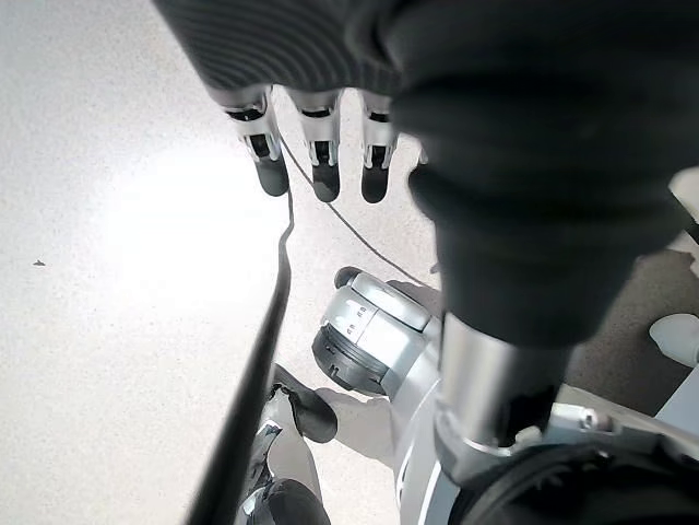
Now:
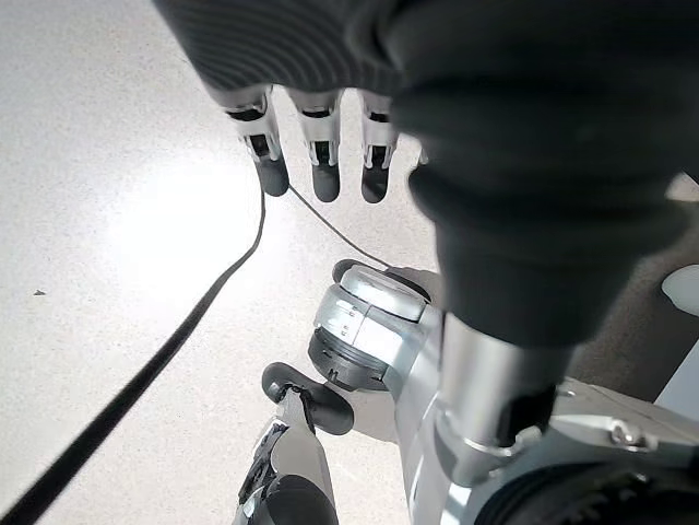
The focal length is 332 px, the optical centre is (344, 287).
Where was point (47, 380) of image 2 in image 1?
[33, 351]
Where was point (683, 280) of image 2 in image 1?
[670, 327]
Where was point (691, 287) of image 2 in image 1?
[678, 335]
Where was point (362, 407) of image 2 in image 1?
[346, 416]
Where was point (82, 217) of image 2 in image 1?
[94, 194]
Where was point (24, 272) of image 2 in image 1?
[27, 241]
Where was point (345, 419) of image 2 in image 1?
[329, 427]
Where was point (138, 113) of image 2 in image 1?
[164, 101]
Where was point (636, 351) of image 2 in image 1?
[619, 391]
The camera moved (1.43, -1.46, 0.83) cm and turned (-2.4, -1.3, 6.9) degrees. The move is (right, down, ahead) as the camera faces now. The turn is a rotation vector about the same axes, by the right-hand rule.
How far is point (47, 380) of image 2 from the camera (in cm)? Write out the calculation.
Match in image 1: (33, 351)
Lens distortion: small
Without the rotation = (33, 351) rotated by (2.4, 1.3, -6.9) degrees = (58, 371)
Disparity in x = 58 - 47 = 11 px
Pixels from centre = 58 - 344 = -286 px
Depth = (focal length * move right - pixels from centre * move ahead) / disparity = (332 * 1.43 - (-286) * 0.83) / 11 = (474.76 - (-237.38)) / 11 = 712.14 / 11 = 64.7 cm
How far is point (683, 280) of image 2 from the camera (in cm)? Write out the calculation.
Match in image 1: (670, 327)
Lens distortion: small
Without the rotation = (670, 327) rotated by (2.4, 1.3, -6.9) degrees = (686, 273)
Disparity in y = 273 - 280 = -7 px, too small to triangulate
Estimated depth: about 65.9 cm
